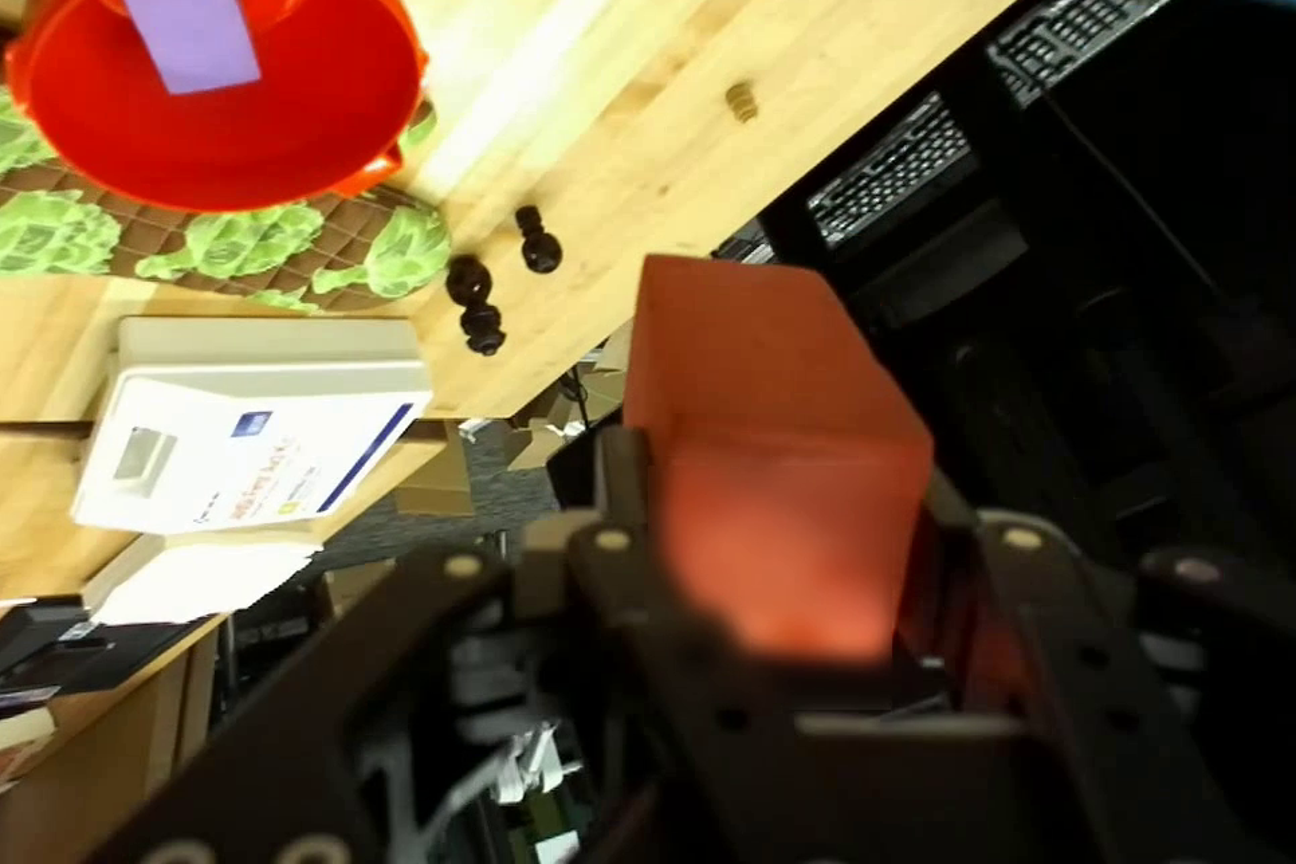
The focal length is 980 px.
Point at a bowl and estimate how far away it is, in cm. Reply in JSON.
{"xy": [311, 99], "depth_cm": 40.3}
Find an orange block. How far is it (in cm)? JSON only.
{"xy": [781, 368], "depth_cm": 16.3}
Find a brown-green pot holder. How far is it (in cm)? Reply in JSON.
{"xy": [44, 232], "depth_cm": 45.8}
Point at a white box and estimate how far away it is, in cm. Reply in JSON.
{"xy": [256, 435], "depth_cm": 64.5}
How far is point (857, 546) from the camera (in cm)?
14.7
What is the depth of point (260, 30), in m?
0.405
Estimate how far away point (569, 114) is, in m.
0.539
